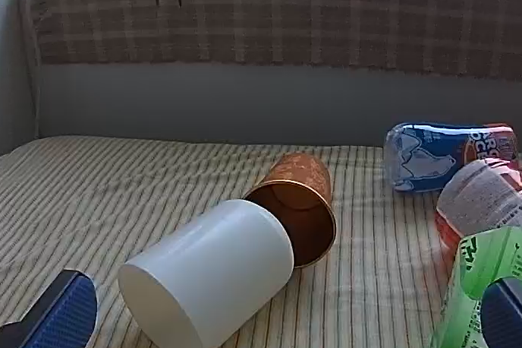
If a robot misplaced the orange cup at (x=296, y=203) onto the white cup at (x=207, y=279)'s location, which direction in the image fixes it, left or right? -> Right.
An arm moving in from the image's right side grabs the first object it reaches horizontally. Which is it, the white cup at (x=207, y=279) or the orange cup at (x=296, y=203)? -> The orange cup.
